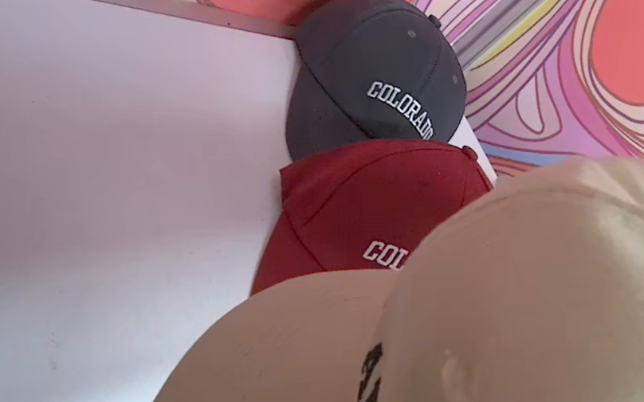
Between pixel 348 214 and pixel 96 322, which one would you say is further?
pixel 348 214

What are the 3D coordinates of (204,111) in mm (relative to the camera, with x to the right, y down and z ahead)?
(-83, -64, 455)

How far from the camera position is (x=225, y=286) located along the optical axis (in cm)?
38.2

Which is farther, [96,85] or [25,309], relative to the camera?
[96,85]

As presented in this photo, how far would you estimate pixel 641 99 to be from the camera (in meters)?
0.649

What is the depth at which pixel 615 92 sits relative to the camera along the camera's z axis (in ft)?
2.210

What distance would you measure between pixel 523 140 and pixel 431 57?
33.3 cm

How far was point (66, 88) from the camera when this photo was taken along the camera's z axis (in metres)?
0.395

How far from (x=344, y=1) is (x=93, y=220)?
1.050ft

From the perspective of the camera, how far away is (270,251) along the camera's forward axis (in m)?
0.414

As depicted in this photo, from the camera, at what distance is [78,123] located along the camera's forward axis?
386mm

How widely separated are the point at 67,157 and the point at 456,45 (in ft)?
1.990

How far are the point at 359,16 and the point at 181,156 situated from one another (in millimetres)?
217

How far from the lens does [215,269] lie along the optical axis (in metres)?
0.384

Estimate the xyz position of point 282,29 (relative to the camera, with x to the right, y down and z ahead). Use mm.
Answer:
(-33, -166, 592)

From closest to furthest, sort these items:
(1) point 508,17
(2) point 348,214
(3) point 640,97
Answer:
(2) point 348,214
(3) point 640,97
(1) point 508,17

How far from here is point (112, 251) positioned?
13.90 inches
